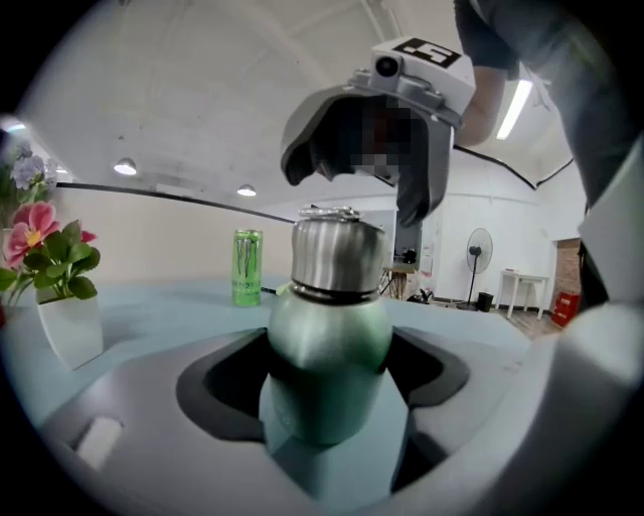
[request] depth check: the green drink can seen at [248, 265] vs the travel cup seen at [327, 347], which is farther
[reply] For the green drink can seen at [248, 265] versus the travel cup seen at [327, 347], the deeper object is the green drink can.
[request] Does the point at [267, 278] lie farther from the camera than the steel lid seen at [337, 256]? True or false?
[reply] True.
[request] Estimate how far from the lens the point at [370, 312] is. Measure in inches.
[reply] From where the picture was taken, the point at [370, 312] is about 3.2 in away.
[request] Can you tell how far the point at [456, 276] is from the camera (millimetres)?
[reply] The depth of the point at [456, 276] is 2491 mm.
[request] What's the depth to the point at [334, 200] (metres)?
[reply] The estimated depth of the point at [334, 200] from the camera is 4.093 m.
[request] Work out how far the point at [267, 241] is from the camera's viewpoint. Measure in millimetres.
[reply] The point at [267, 241] is at a depth of 656 mm.
